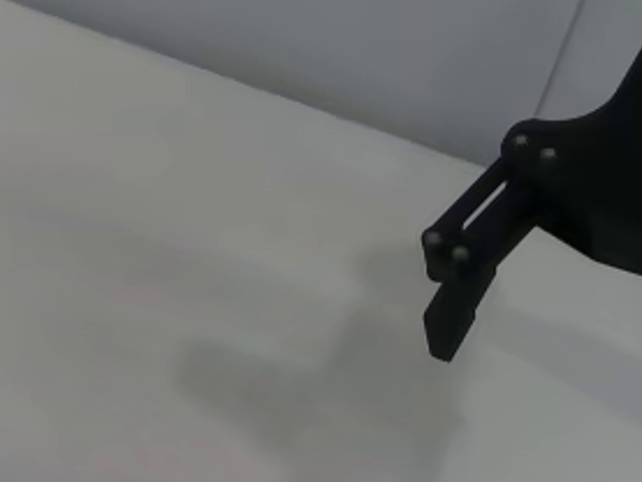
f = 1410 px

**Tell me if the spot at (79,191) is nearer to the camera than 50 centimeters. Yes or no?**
No.

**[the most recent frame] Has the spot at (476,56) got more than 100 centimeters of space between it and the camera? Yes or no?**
No.

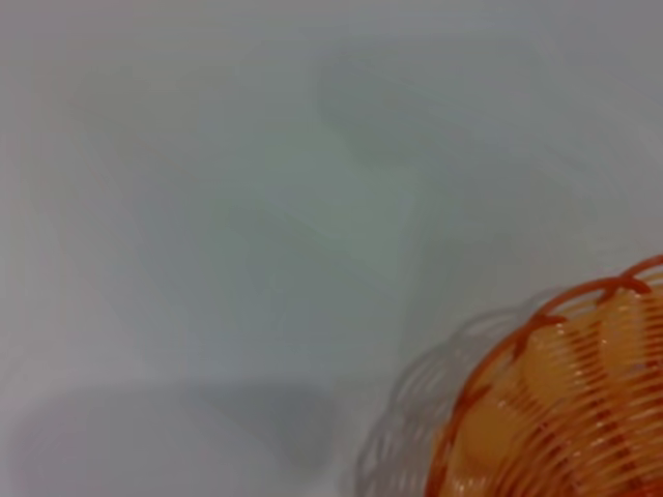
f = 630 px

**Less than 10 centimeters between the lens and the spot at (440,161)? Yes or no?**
No.

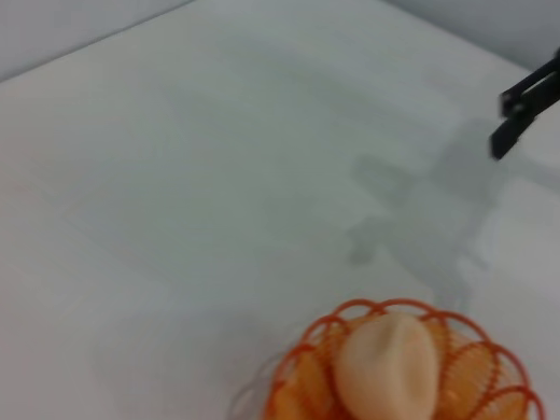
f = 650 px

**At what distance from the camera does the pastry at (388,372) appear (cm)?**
33

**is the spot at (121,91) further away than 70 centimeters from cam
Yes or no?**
No.

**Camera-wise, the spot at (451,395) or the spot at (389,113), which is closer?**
spot at (451,395)

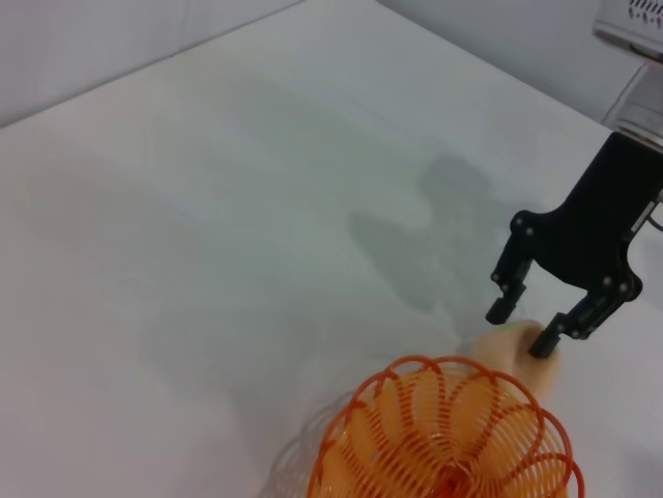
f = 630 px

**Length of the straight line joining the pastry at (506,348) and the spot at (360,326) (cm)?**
10

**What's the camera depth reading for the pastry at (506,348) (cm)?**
43

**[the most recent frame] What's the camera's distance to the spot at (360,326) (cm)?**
43

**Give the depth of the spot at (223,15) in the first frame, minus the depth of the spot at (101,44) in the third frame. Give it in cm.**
30

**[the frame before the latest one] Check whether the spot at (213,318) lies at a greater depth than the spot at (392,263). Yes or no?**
No.

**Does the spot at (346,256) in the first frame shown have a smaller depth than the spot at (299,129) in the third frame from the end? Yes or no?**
No.

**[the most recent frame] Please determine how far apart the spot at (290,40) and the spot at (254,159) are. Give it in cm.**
23

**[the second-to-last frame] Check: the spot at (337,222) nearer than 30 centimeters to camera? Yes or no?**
No.

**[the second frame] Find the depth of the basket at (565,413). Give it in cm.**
21

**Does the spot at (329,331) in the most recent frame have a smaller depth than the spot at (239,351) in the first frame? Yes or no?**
Yes.

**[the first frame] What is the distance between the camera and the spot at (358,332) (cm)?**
66

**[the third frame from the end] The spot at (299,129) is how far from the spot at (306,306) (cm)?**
8

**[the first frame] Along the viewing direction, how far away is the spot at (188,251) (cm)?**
68

